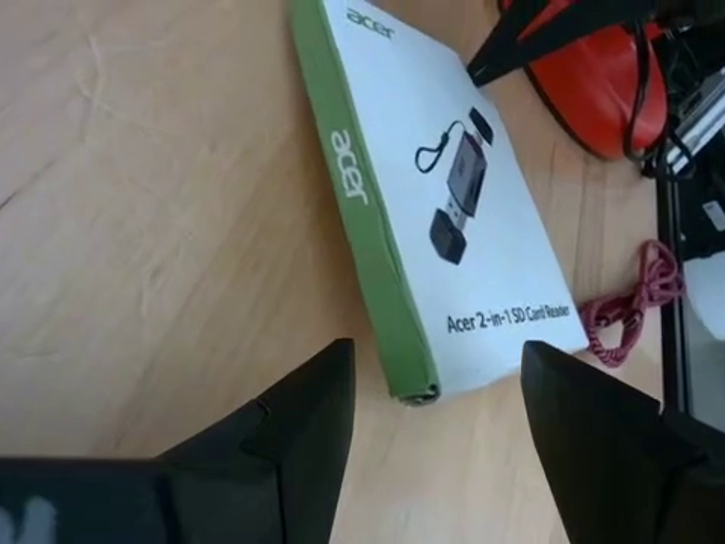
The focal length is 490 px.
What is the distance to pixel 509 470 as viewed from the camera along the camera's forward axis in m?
0.16

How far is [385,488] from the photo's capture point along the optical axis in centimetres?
12.5

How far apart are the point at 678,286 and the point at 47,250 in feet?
1.09

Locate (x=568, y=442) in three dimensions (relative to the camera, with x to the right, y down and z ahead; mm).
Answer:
(35, 29, 80)

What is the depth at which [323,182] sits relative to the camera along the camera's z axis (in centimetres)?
14.2

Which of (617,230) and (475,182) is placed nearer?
(475,182)

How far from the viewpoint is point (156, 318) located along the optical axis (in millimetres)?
102

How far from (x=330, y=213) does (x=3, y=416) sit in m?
0.09

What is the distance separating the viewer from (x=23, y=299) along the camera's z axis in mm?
89

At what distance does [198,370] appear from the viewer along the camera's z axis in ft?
0.34

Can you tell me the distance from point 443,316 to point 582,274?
0.14 meters

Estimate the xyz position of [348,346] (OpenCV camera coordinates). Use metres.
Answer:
(-0.003, 0.015, 0.101)

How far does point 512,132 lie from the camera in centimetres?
22.5

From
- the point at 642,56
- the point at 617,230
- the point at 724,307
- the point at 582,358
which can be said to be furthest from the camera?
the point at 724,307

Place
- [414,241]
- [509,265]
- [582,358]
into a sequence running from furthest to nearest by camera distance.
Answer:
[582,358], [509,265], [414,241]

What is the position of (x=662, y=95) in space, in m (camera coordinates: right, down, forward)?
(0.192, -0.113, 0.304)

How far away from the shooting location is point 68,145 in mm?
101

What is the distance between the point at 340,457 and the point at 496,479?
8.5 centimetres

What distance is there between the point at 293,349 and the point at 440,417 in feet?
0.17

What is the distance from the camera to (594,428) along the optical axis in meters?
0.07

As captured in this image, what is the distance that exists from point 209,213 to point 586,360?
171 mm

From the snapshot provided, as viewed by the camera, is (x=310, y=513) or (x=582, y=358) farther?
(x=582, y=358)

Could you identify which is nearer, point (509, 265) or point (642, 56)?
point (509, 265)
